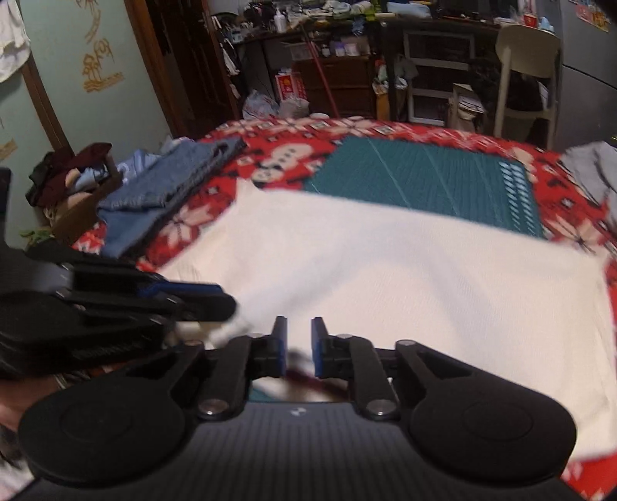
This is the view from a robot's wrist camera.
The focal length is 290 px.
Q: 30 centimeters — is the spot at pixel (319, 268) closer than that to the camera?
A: Yes
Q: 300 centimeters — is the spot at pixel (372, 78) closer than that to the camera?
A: Yes
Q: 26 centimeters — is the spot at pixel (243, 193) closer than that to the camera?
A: No
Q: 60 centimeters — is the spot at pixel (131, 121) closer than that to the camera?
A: No
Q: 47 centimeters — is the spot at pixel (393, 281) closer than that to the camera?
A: Yes
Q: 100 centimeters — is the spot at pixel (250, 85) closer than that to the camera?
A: No
